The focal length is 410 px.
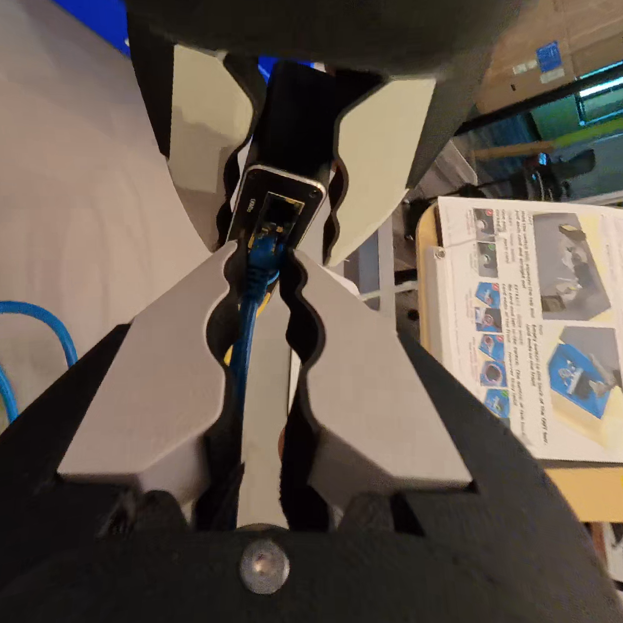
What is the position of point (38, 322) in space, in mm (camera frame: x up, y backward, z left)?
(-8, -274, 200)

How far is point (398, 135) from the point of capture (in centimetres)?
13.1

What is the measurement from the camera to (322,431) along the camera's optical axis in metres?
0.073

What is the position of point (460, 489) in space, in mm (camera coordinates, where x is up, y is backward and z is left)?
(-27, -68, -22)

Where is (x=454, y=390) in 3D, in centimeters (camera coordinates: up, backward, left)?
(-1.5, -8.4, -2.7)

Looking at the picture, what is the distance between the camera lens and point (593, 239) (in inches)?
20.08

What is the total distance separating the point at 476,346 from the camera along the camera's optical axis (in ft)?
1.520

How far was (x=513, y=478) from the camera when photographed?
0.070 m

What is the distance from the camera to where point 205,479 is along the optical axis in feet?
0.237

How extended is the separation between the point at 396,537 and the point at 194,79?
12.5 cm

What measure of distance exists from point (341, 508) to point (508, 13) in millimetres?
74

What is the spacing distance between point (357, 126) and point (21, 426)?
0.118m

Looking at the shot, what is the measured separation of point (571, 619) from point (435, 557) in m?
0.017

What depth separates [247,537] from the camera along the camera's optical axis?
0.054 meters

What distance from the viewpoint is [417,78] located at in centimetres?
11.5

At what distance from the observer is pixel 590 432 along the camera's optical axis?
0.472 m
